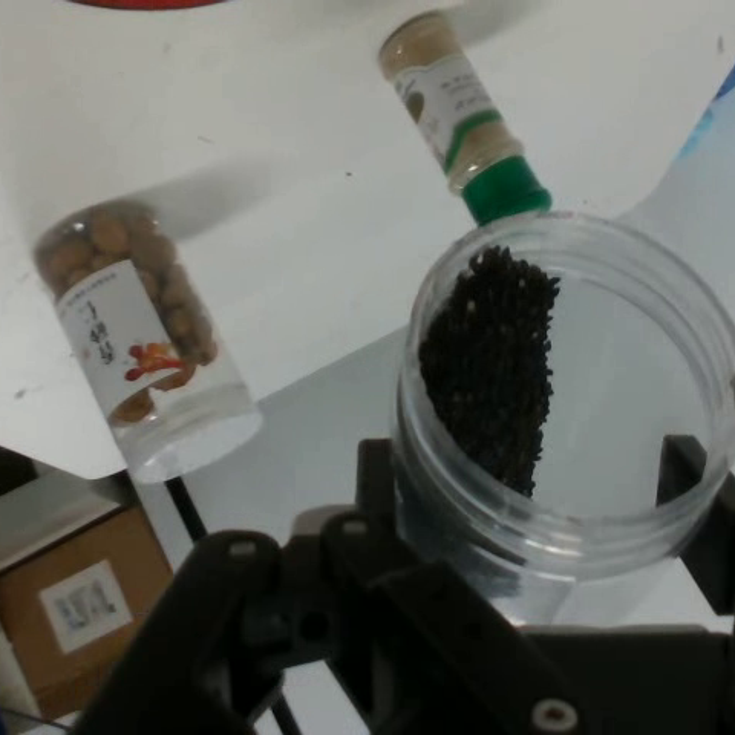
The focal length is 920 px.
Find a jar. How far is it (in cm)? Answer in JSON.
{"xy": [167, 383], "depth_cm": 40.4}
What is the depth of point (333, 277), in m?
0.658
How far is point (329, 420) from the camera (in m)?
1.146
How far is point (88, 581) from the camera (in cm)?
128.0
